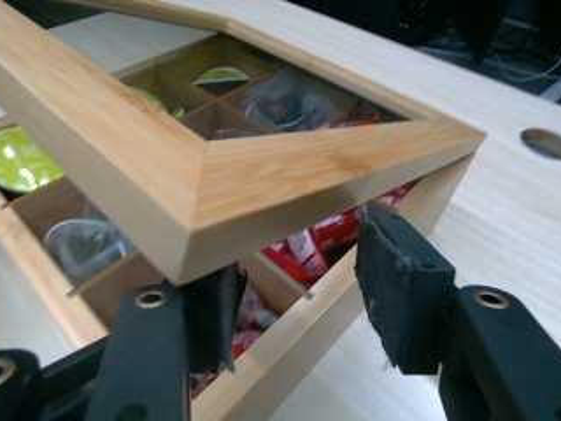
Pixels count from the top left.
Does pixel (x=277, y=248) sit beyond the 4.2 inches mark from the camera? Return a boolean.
True

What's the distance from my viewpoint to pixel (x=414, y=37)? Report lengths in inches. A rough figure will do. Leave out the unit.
71

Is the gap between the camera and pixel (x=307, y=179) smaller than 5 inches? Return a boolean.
True

